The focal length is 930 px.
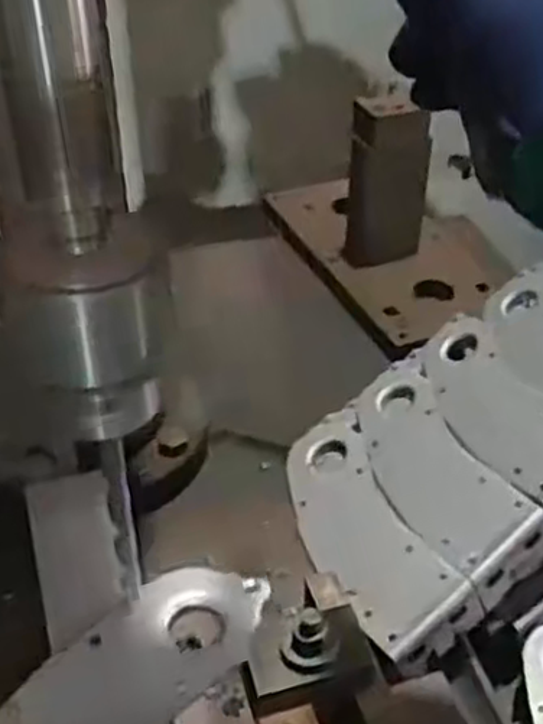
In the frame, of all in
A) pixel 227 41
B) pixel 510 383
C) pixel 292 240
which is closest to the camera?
pixel 510 383

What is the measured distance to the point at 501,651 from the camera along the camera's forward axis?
577mm

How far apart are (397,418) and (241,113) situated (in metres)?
0.769

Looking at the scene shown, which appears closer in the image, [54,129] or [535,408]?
[54,129]

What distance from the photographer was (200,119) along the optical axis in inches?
50.56

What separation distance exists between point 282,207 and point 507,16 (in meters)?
0.752

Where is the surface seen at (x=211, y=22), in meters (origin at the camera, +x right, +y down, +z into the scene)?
(-0.073, -0.431, 1.210)

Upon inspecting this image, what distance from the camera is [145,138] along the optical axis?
1.285 m

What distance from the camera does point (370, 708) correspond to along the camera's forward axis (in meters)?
0.457

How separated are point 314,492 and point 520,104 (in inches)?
14.84

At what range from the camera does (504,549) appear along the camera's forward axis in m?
0.515

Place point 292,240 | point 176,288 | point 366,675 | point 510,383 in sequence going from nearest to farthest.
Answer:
point 366,675
point 510,383
point 176,288
point 292,240

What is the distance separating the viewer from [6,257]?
0.931 ft

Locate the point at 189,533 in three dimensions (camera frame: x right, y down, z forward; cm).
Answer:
(-5.0, 10.7, 58.8)

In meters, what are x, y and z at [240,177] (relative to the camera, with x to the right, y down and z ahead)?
(-0.041, -0.258, 1.322)

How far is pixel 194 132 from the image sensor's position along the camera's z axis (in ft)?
4.237

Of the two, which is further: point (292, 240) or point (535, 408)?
point (292, 240)

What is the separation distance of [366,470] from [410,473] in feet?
0.099

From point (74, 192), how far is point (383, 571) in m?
0.336

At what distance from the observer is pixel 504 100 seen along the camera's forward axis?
0.842ft

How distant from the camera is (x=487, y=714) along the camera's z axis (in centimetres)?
50.9

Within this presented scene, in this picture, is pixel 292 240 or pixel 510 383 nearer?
pixel 510 383

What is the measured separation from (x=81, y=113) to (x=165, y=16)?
3.323 ft
